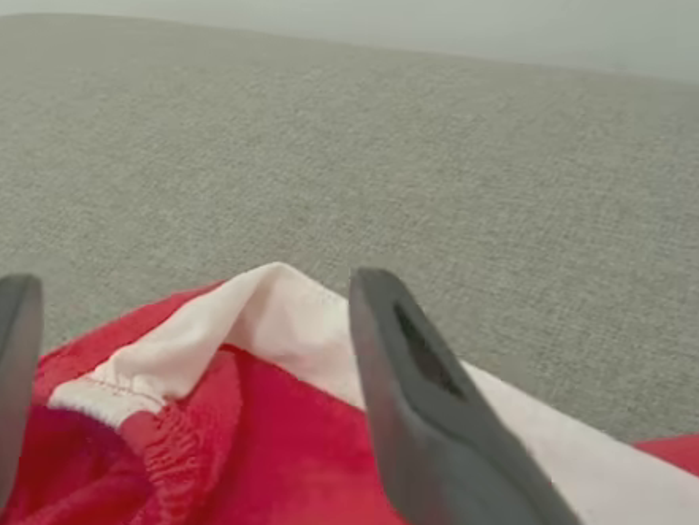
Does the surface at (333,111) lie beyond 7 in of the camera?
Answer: yes
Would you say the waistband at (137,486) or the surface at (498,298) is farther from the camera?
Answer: The surface at (498,298), it's more distant.
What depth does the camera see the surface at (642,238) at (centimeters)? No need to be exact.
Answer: 26 cm, roughly.
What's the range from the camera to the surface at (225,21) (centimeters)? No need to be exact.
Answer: It's about 65 cm away.
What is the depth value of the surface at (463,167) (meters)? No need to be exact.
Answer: Maybe 0.30 m.
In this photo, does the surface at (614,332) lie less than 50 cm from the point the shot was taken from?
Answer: yes
